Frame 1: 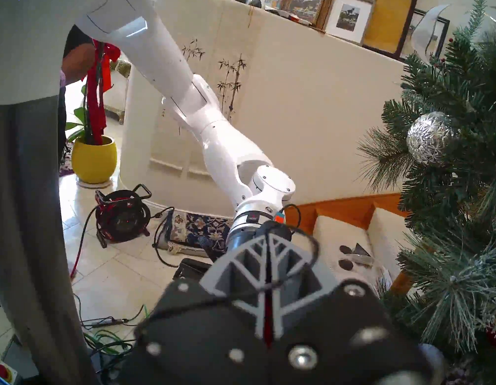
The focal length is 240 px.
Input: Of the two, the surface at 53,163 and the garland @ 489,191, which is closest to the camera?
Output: garland @ 489,191
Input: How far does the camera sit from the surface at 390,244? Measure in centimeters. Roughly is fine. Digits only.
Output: 128
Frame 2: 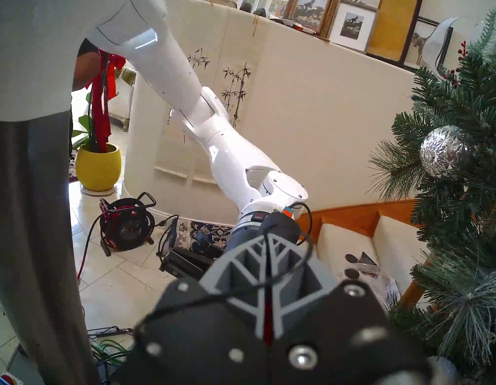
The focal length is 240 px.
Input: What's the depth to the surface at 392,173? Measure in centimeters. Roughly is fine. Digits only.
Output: 39
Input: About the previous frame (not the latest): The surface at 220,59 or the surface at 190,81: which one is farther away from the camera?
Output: surface at 220,59
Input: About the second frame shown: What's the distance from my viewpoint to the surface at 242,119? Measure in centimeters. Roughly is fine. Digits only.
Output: 150
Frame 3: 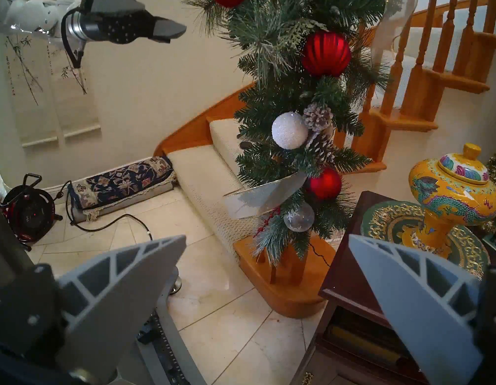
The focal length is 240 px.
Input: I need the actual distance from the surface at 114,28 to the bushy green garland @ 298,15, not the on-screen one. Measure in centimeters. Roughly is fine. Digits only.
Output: 27
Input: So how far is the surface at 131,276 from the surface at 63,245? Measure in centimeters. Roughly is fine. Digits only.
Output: 160
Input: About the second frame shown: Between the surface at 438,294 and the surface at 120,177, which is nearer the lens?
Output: surface at 438,294
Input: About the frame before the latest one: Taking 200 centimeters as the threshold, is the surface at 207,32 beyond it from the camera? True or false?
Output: false
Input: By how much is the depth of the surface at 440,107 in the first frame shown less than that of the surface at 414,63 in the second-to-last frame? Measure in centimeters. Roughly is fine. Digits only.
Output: 104
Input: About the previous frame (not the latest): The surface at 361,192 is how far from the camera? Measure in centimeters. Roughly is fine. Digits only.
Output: 167
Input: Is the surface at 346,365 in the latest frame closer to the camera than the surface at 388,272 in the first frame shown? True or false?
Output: true
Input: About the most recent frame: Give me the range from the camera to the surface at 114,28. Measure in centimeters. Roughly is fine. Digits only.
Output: 32
